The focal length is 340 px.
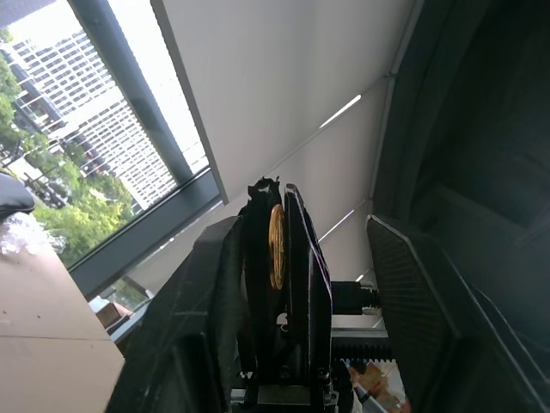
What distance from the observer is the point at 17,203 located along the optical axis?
58.4 cm

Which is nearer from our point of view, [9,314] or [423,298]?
[423,298]

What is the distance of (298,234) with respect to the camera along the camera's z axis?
10.8 centimetres

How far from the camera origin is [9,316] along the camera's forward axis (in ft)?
1.503

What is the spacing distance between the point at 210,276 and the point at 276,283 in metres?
0.041

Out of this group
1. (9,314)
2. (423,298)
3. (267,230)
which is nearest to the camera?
(423,298)

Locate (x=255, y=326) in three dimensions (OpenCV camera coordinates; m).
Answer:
(-0.007, 0.037, 0.107)

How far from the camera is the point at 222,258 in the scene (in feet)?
0.248

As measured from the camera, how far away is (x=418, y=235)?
0.256ft

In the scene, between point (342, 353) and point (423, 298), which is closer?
point (423, 298)

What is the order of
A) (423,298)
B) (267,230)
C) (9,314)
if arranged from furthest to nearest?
1. (9,314)
2. (267,230)
3. (423,298)

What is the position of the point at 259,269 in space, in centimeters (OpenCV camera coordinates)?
(-0.5, 1.9, 10.5)

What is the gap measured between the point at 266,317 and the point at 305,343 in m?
0.016

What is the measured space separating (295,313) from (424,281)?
5.1 cm

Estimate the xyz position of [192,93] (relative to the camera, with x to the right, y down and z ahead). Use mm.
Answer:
(-243, -332, 975)

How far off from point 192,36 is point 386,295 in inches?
38.73

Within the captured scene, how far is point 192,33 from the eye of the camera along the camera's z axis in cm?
90.1

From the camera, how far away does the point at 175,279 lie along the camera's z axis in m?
0.071

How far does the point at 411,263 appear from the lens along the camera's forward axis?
7.3cm

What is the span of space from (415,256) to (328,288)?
45 millimetres

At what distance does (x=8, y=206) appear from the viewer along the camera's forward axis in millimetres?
563

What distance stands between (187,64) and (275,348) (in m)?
0.965
